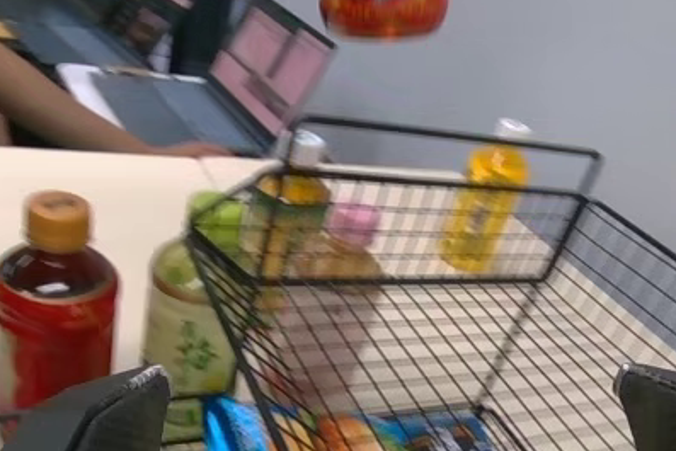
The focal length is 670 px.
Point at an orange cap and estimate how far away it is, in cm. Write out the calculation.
Pixel: (58, 215)
Edge pixels: (26, 222), (89, 222)
Apparent span = 89 - 26 = 63 px
True span ≈ 2.7 cm
Depth = focal length * true span / apparent span = 670 * 2.7 / 63 = 28.7 cm
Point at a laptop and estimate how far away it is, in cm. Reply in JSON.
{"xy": [273, 58], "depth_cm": 119.5}
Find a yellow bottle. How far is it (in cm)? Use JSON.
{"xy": [470, 235], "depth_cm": 69.1}
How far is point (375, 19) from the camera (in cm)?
27.4
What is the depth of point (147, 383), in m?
0.092
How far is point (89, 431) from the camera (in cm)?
7.3
